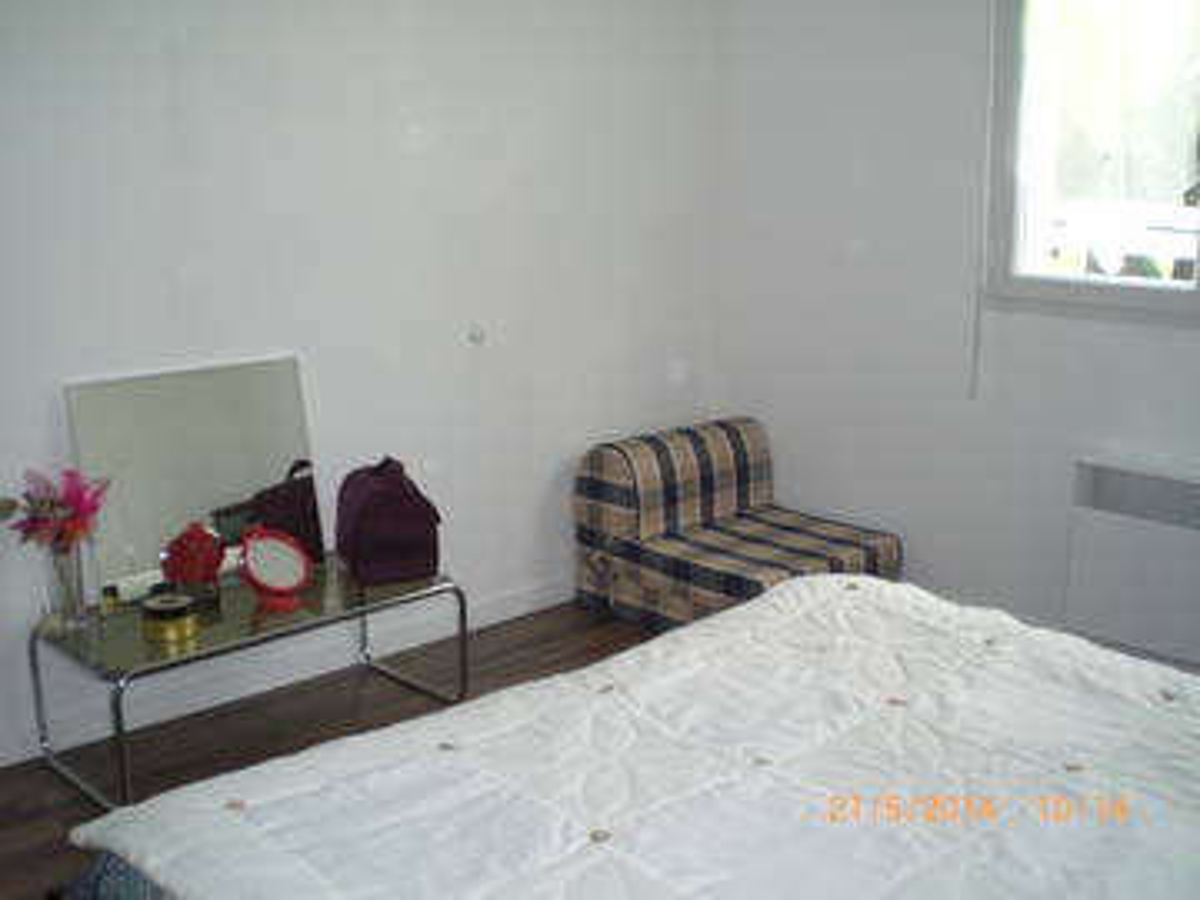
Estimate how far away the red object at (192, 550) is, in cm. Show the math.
Endpoints: (193, 521), (193, 586)
Physical span ≈ 19.5 cm
Span in the image = 586 - 521 = 65 px
Focal length ≈ 1320 px
Depth = focal length × physical span / span in the image = 1320 × 19.5 / 65 = 396.0 cm
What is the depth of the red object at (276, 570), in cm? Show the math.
Endpoints: (276, 530), (276, 614)
Physical span ≈ 23.5 cm
Span in the image = 614 - 530 = 84 px
Depth = focal length × physical span / span in the image = 1320 × 23.5 / 84 = 369.3 cm
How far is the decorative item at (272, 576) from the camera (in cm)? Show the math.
Endpoints: (276, 530), (276, 614)
Physical span ≈ 23.6 cm
Span in the image = 614 - 530 = 84 px
Depth = focal length × physical span / span in the image = 1320 × 23.6 / 84 = 370.9 cm
